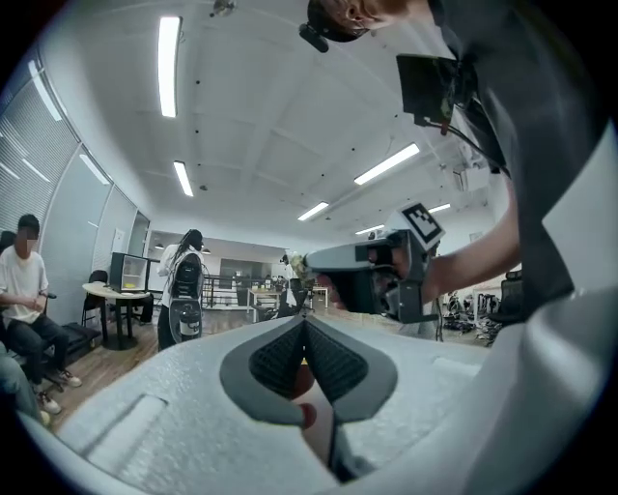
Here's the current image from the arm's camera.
Question: Looking at this photo, is pixel (x=286, y=190) farther from the camera than pixel (x=202, y=137)? Format: JSON
Answer: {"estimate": true}

Question: Looking at this photo, is pixel (x=403, y=180) farther from the camera than pixel (x=339, y=116)? Format: JSON
Answer: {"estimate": true}

Question: Looking at this photo, is pixel (x=316, y=225) farther from the camera than pixel (x=435, y=239)? Format: JSON
Answer: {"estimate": true}

Question: How far apart, point to point, are pixel (x=339, y=116) and pixel (x=435, y=239)? [feet] No need to be exact. Format: JSON
Answer: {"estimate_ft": 10}

Question: What distance is pixel (x=217, y=153) from the camera at? [feet] No need to be exact. Format: JSON
Answer: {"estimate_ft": 9}

Question: how far apart pixel (x=202, y=137) and pixel (x=316, y=225)
[feet] No need to be exact. Format: JSON
Answer: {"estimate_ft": 16}

